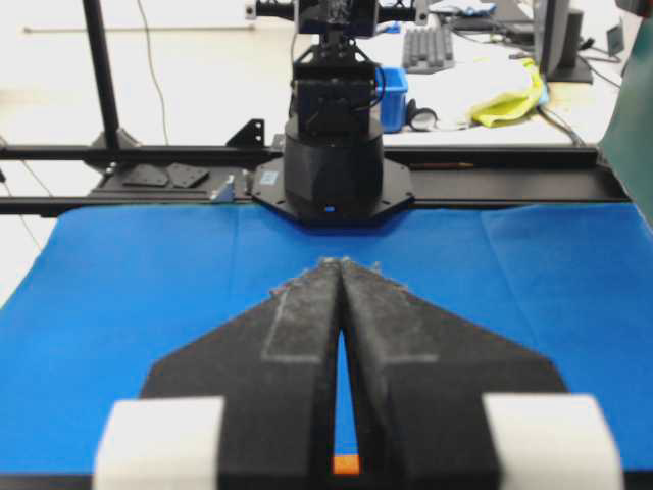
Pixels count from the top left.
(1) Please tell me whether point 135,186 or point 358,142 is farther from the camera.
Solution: point 135,186
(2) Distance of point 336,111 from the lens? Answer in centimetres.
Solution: 66.7
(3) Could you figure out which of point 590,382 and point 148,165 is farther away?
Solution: point 148,165
